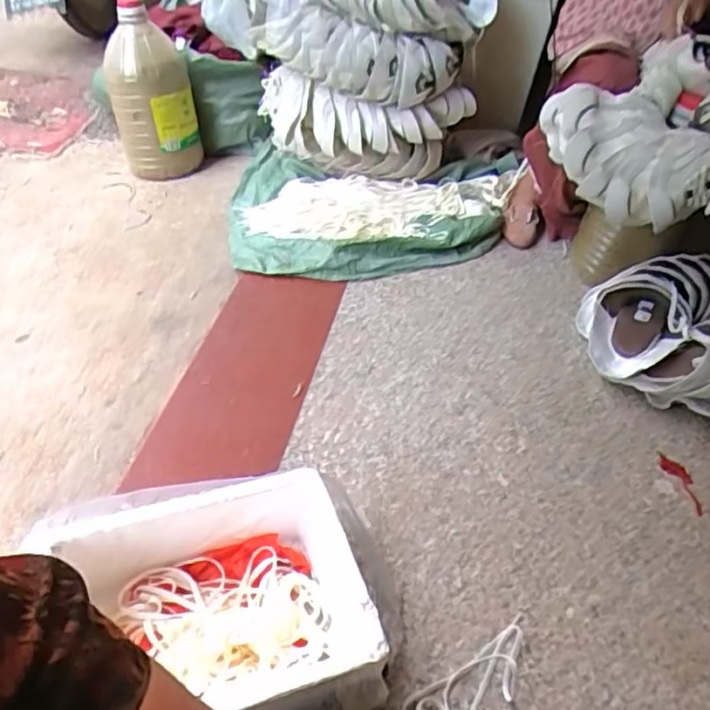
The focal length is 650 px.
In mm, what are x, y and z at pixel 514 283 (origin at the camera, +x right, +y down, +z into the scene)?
(344, -156, 1401)

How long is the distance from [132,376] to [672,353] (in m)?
0.984

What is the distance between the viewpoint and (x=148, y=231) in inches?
60.26

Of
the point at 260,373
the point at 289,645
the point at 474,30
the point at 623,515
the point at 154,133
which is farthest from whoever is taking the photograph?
the point at 154,133

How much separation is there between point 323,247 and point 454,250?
28.8 centimetres

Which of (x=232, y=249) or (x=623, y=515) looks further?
(x=232, y=249)

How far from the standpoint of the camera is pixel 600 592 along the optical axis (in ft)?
3.060

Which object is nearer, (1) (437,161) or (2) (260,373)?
(2) (260,373)

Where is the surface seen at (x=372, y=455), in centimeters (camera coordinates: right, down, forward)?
(2.9, 16.5, 106.4)

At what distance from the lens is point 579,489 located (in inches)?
41.54

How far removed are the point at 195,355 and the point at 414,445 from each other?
0.428m

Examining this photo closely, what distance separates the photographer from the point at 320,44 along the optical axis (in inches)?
51.06

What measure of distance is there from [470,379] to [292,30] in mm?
783

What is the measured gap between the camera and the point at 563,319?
1.331 m

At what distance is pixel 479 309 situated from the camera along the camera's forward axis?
4.348 ft

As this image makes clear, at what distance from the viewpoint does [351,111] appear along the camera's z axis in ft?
4.591

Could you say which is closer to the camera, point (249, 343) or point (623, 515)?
point (623, 515)

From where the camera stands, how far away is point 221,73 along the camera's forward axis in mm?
1748

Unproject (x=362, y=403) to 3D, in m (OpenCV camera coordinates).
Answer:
(0.013, 0.085, 1.135)

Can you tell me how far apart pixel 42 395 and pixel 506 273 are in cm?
95.9

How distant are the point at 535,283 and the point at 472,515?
2.001 feet

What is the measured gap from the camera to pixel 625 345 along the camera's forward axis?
4.003 feet

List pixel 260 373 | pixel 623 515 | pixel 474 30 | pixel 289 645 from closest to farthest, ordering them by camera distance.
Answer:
pixel 289 645 → pixel 623 515 → pixel 260 373 → pixel 474 30
